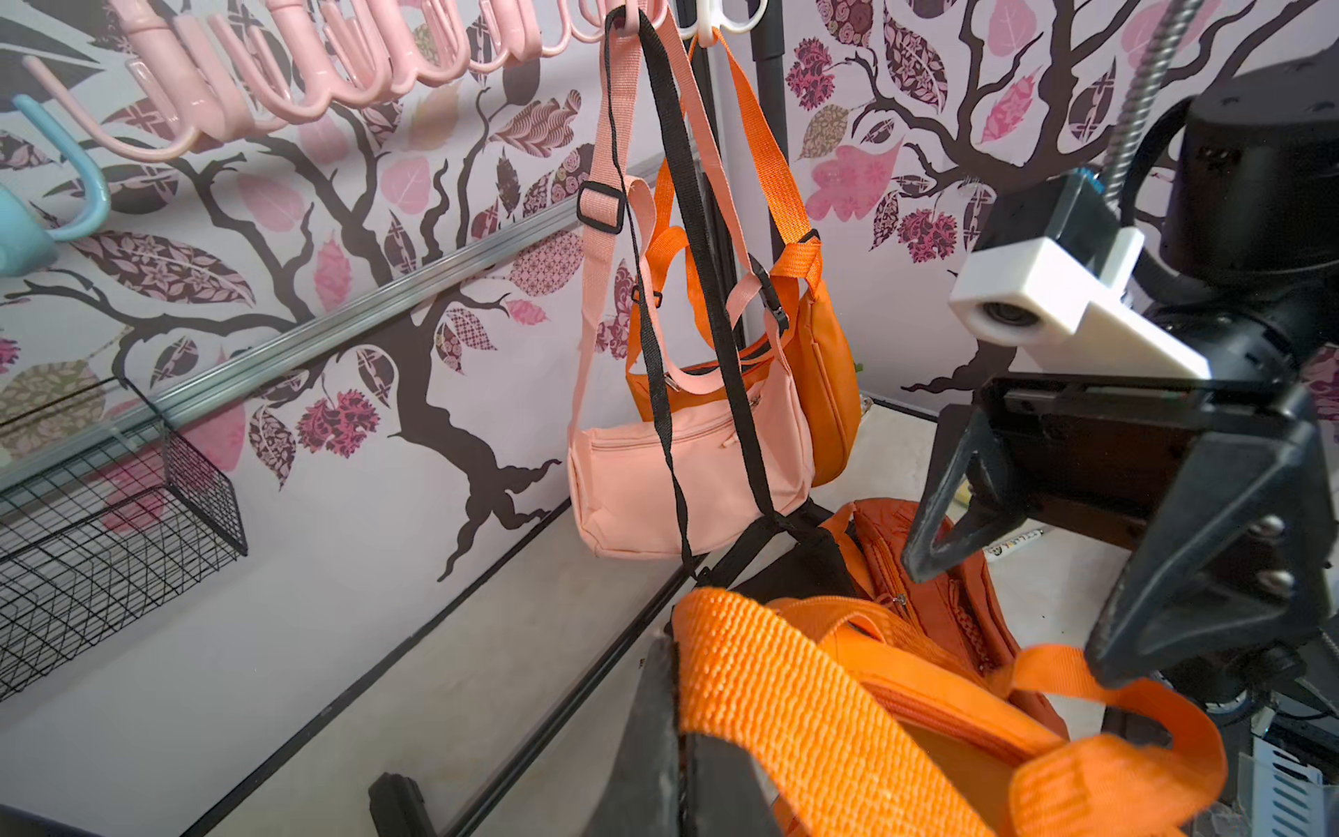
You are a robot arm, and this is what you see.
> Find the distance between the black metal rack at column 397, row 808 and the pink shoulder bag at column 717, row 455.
479 mm
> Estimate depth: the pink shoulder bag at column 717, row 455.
499 mm
